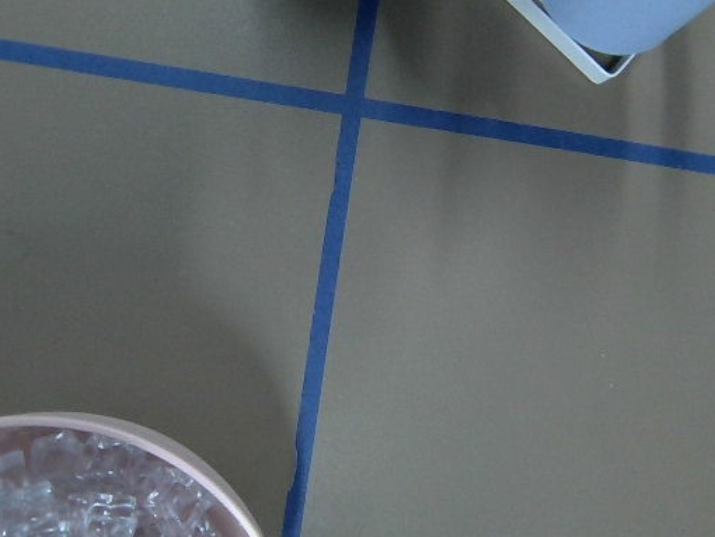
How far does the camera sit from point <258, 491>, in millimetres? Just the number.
340
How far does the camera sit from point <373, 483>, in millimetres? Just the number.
348
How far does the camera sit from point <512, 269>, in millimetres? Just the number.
353
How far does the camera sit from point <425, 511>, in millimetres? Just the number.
352
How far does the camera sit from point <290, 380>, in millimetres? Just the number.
341
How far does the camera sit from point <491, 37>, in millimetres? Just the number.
348
